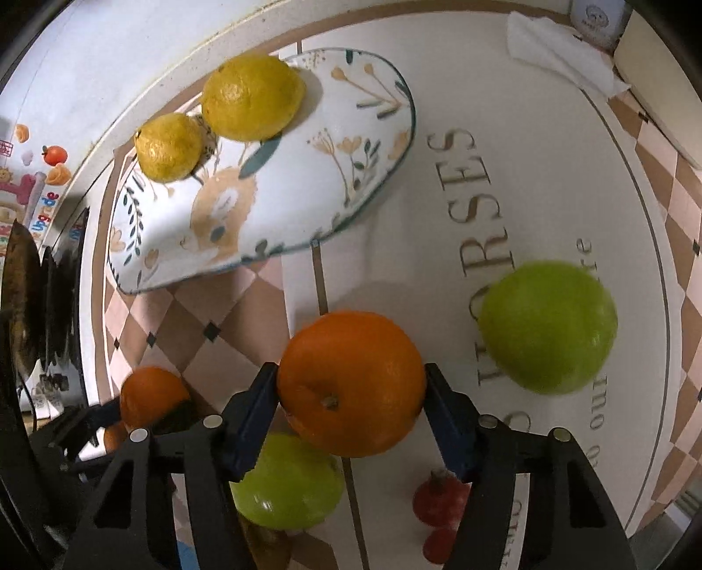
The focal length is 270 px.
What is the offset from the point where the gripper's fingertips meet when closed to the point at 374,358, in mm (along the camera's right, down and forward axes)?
(7, -16, -40)

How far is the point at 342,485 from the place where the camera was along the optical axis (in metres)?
0.110

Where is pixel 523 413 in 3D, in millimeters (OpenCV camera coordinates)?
(89, 59, 109)

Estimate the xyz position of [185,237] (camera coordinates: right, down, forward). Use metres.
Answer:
(-0.120, -0.044, 0.170)

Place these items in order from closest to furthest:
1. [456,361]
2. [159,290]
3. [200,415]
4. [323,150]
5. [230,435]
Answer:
1. [230,435]
2. [456,361]
3. [323,150]
4. [200,415]
5. [159,290]

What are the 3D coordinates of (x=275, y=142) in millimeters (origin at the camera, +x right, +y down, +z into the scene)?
(-48, -103, 154)

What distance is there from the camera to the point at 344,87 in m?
0.138

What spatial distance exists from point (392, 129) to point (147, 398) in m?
0.217

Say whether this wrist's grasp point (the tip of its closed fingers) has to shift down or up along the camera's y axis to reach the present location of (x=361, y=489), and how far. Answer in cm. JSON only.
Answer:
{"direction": "down", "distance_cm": 7.4}

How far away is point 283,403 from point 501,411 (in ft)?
0.343

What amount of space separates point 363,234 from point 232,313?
0.095 meters

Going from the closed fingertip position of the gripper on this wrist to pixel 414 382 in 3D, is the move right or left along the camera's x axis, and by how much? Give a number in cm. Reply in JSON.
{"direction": "right", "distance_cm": 2.2}

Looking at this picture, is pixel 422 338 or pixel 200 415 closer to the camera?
pixel 422 338

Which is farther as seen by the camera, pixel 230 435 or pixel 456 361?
pixel 456 361

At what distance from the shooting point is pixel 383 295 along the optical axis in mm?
135

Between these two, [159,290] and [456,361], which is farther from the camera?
[159,290]

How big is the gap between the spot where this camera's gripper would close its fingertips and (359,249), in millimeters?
63

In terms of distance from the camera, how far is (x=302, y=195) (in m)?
0.143

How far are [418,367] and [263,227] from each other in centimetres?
11.1

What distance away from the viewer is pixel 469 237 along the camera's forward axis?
0.124m

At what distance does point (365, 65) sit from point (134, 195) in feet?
0.781

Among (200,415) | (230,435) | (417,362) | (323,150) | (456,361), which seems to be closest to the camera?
(230,435)

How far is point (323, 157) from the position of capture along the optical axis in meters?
0.142

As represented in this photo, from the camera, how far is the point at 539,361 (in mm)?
78

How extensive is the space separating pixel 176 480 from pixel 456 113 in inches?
14.63

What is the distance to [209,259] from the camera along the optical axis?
14.5 cm

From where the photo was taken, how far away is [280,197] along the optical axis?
0.147m
